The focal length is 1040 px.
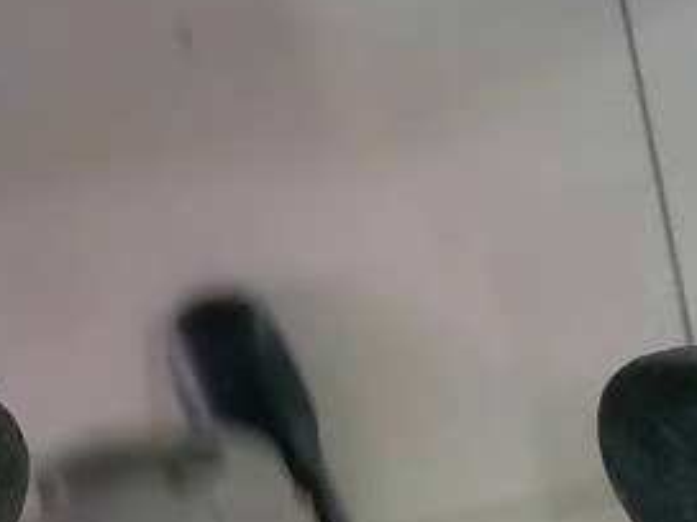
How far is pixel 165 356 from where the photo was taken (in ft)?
2.024

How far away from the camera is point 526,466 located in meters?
0.641

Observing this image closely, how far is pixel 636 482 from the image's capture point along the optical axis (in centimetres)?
9.9

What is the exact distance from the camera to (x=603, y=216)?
0.632 metres

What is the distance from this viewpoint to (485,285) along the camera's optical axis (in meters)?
0.632

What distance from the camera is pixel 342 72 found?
2.038 feet

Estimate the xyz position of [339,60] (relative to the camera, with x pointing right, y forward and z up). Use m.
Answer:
(-0.007, 0.621, 0.118)

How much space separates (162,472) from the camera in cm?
25.8

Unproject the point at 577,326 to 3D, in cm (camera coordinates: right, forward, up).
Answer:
(13.5, 63.5, -4.0)

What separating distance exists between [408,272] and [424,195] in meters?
0.046

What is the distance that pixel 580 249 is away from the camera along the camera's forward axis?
0.633m

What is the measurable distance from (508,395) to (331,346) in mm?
111

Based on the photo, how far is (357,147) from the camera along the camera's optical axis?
2.045 feet

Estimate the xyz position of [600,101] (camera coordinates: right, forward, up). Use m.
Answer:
(0.145, 0.628, 0.092)
